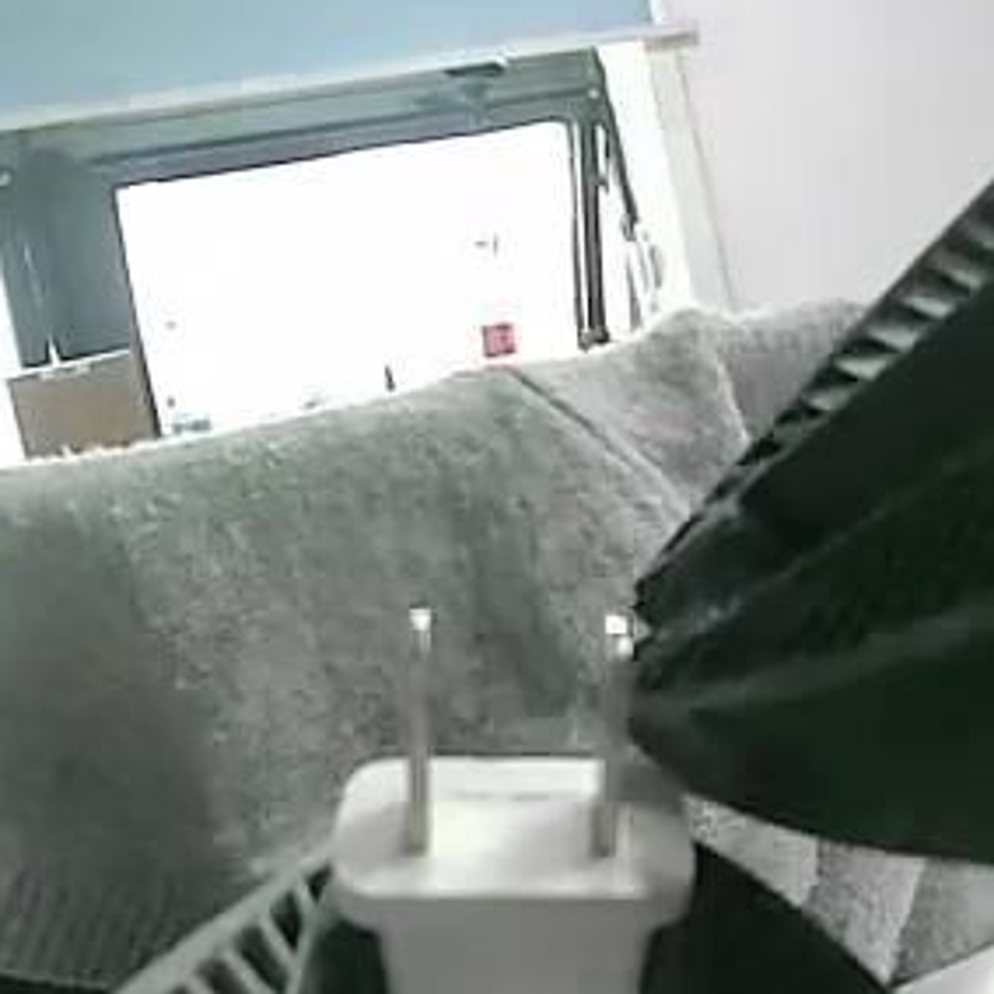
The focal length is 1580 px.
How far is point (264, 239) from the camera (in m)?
2.040
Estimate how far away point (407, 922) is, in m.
0.110
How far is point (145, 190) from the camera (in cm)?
197.5
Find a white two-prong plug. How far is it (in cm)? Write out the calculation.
Pixel: (516, 883)
Opposite edges: (344, 913), (655, 929)
Size in the image = √((655 − 344)² + (929 − 913)²) = 311 px
True size ≈ 2.2 cm
Distance from the camera = focal length × true size / size in the image = 1580 × 2.2 / 311 = 11.2 cm
